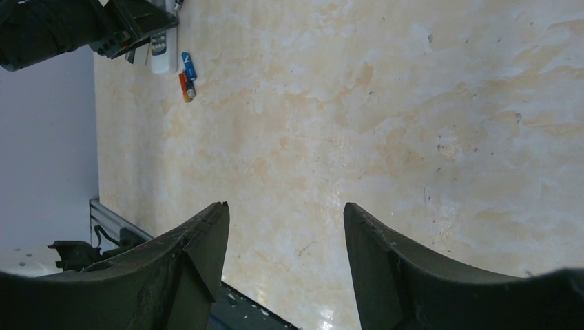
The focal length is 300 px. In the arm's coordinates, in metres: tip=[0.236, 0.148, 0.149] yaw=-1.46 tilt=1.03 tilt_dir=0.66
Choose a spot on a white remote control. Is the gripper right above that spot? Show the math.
White remote control: pixel (163, 40)
Spot straight below the gripper: (391, 185)
Offset right in the picture ~ -0.338 m
Offset up in the picture ~ 0.194 m
Picture right, in the arm's axes = (cos(yaw), sin(yaw)) = (cos(-1.46), sin(-1.46)) = (0.111, -0.994)
Picture up, in the arm's axes = (-sin(yaw), cos(yaw)) = (0.994, 0.111)
Move = offset right * picture right + offset up * picture up = -0.338 * (0.111, -0.994) + 0.194 * (0.994, 0.111) = (0.155, 0.358) m
New position = tip + move = (0.236, 0.148) + (0.155, 0.358) = (0.391, 0.506) m
Length of the move = sqrt(0.155**2 + 0.358**2) = 0.390 m
Lined up (within 0.02 m)? 0.390 >= 0.02, so no
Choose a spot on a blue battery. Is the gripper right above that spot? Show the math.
Blue battery: pixel (189, 68)
Spot straight below the gripper: (391, 185)
Offset right in the picture ~ -0.288 m
Offset up in the picture ~ 0.147 m
Picture right, in the arm's axes = (cos(yaw), sin(yaw)) = (cos(-1.46), sin(-1.46)) = (0.111, -0.994)
Picture up, in the arm's axes = (-sin(yaw), cos(yaw)) = (0.994, 0.111)
Move = offset right * picture right + offset up * picture up = -0.288 * (0.111, -0.994) + 0.147 * (0.994, 0.111) = (0.114, 0.303) m
New position = tip + move = (0.236, 0.148) + (0.114, 0.303) = (0.350, 0.451) m
Length of the move = sqrt(0.114**2 + 0.303**2) = 0.324 m
Lined up (within 0.02 m)? 0.324 >= 0.02, so no
